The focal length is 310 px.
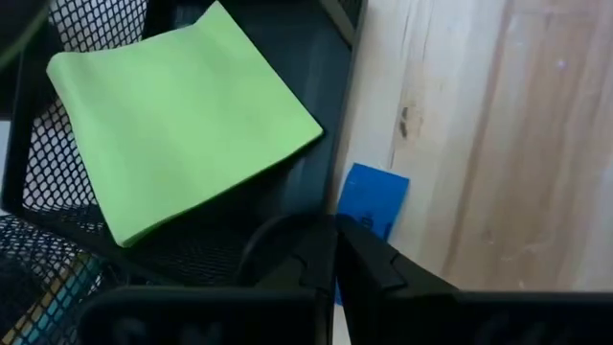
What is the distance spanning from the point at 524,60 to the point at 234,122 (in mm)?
95

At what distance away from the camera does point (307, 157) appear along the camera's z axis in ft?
0.367

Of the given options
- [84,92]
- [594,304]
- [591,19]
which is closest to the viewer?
[594,304]

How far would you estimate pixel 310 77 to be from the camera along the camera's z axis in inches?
4.50

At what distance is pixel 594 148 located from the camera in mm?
84

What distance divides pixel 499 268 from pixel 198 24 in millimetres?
140

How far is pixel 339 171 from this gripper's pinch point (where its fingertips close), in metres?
0.021

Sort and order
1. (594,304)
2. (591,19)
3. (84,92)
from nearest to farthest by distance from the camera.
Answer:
1. (594,304)
2. (591,19)
3. (84,92)

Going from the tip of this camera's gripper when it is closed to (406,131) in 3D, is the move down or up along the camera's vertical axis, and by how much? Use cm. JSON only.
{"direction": "up", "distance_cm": 3.3}

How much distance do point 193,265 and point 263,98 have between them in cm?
6.7

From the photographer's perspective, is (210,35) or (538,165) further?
(210,35)

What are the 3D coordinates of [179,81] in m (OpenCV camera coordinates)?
(-0.049, -0.035, 0.117)

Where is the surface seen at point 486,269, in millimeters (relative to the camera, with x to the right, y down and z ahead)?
(54, 29, 93)

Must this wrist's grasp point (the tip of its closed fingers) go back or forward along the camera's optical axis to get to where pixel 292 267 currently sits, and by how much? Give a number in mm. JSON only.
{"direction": "back", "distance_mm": 43}

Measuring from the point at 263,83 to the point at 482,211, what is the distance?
0.087m

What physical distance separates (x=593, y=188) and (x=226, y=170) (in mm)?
111

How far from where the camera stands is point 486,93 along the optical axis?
94 millimetres

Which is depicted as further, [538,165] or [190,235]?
[190,235]

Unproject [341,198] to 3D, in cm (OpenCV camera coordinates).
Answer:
(1.1, 0.8, 10.8)

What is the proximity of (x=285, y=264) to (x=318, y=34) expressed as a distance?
0.085 m

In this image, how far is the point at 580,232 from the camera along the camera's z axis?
0.085 metres

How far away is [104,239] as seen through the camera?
119 millimetres

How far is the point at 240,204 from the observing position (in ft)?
0.391

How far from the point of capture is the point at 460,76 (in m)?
0.096

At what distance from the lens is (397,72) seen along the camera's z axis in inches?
4.07

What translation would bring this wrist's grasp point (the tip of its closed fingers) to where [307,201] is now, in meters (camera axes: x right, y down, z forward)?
(-0.010, -0.010, 0.001)
